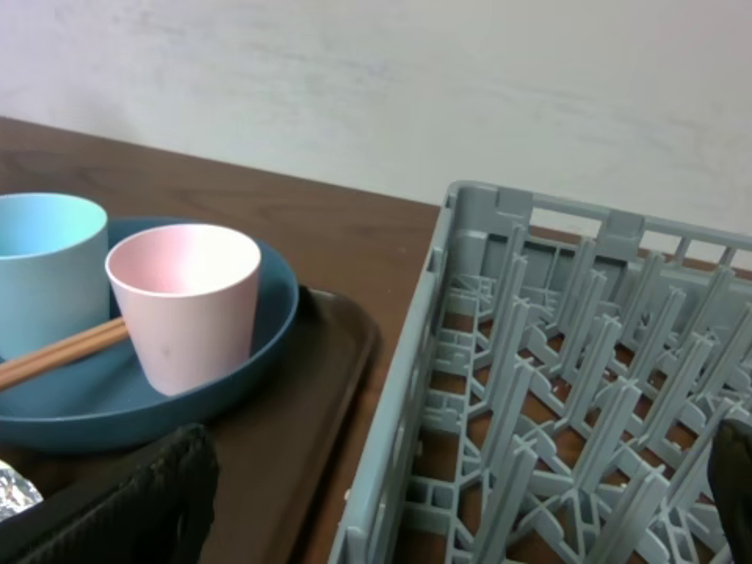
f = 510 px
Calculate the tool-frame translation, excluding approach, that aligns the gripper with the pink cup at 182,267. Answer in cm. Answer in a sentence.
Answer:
Aligning the claw with the pink cup at 182,267 in the gripper's frame takes 16.2 centimeters left and 4.7 centimeters down.
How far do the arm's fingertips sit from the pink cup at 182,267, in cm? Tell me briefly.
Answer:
Approximately 26.6 centimeters.
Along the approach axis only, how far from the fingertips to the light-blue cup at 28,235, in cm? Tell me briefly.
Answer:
Around 20.6 centimeters to go.
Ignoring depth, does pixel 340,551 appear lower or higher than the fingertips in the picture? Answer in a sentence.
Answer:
Pixel 340,551 is lower in the picture.
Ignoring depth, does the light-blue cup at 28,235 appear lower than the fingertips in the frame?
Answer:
No.
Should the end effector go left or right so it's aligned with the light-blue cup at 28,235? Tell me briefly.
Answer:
Going by the photo, left.
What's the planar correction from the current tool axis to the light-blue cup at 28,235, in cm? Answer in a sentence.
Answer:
The gripper should go 24.9 centimeters left and 2.8 centimeters down.
